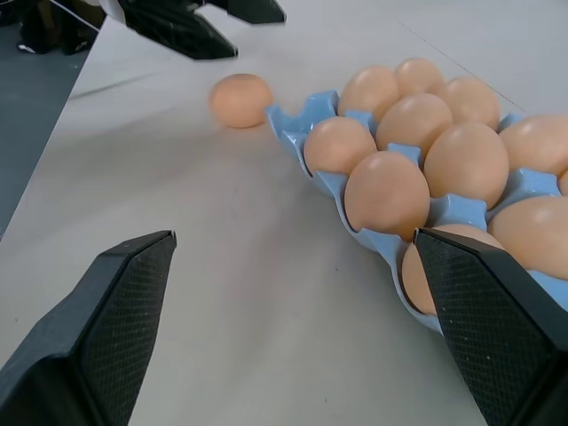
Pixel (401, 164) has a depth from the camera of 18 centimetres.
In this image, the depth of pixel (259, 353) is roughly 15 centimetres.
From the lens, pixel (355, 255) is about 19 centimetres away.
The distance from the camera to pixel (275, 362) is 15 centimetres.
The depth of pixel (240, 97) minus the depth of pixel (16, 232) comes out to 5 centimetres.
Taking depth into account, pixel (240, 97) and pixel (275, 362) are 19 centimetres apart.
The estimated distance from pixel (242, 406) to pixel (355, 255) is 9 centimetres.
Pixel (401, 164) and pixel (16, 232) sit about 23 centimetres from each other.
